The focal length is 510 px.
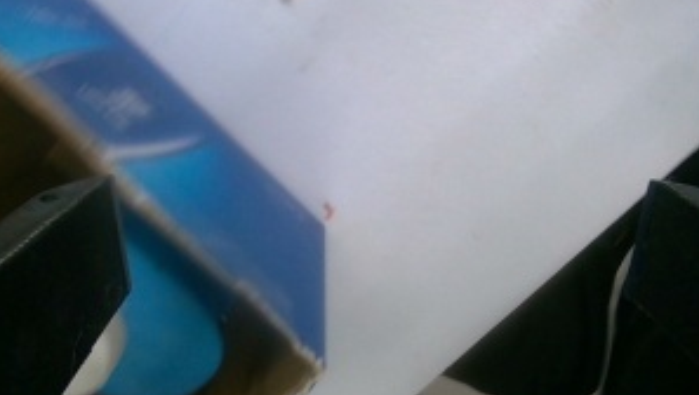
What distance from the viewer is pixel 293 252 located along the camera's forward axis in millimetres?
249

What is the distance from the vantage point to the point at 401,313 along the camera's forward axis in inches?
14.39

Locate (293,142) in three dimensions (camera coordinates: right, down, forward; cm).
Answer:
(-3.7, -3.6, 32.7)

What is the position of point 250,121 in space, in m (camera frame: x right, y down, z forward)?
(-0.063, -0.049, 0.321)

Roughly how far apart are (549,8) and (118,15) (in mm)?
264

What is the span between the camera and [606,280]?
0.485 meters

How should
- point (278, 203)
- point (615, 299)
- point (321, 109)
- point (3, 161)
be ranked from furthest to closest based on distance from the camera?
point (615, 299) → point (321, 109) → point (278, 203) → point (3, 161)

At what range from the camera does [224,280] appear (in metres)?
0.173

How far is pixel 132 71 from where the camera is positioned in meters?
0.251

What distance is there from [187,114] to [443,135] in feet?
0.527

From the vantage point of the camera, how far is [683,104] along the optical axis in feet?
1.118

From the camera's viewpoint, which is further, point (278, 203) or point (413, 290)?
point (413, 290)

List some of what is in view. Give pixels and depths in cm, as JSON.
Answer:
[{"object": "box", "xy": [180, 189], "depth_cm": 18.8}, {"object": "bottle", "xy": [163, 335], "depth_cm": 18.8}]

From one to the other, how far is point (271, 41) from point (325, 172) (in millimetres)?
90

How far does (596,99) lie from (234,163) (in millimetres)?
234

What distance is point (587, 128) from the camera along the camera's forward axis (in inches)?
13.38

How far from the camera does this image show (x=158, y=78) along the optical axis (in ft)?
0.924

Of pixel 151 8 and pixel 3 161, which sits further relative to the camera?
pixel 151 8
